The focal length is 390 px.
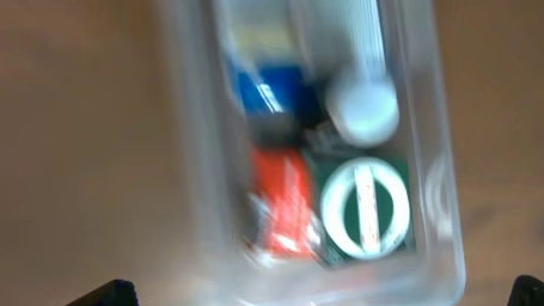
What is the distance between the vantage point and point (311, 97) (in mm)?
263

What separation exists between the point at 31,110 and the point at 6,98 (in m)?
0.018

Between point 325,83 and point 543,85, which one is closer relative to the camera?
point 325,83

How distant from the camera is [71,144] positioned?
0.297m

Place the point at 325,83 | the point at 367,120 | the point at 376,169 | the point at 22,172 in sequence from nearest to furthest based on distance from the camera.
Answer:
the point at 367,120
the point at 376,169
the point at 325,83
the point at 22,172

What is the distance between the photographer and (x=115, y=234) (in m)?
0.296

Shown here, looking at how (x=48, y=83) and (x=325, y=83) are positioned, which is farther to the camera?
(x=48, y=83)

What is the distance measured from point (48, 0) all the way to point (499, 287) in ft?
1.354

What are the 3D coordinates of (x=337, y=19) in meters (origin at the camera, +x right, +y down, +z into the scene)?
(0.042, -0.085, 0.246)

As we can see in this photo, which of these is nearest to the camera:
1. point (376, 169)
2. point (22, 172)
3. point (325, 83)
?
point (376, 169)

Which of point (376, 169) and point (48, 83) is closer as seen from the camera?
point (376, 169)

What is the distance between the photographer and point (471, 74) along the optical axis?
11.95 inches

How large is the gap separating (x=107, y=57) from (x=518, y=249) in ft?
1.176

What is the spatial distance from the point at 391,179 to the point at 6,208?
0.271m

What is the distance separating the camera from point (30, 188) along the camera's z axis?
29.6 centimetres

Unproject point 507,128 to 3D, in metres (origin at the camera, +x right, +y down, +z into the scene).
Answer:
(0.196, -0.021, 0.303)

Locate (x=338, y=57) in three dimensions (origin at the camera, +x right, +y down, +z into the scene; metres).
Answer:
(0.043, -0.061, 0.247)

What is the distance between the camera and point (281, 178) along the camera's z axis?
260mm

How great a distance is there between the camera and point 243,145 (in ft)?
0.981

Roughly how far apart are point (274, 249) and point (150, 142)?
12.2 cm

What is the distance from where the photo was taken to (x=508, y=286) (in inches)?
11.86

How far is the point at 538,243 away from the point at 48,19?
42.1 centimetres

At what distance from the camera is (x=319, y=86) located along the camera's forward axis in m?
0.262
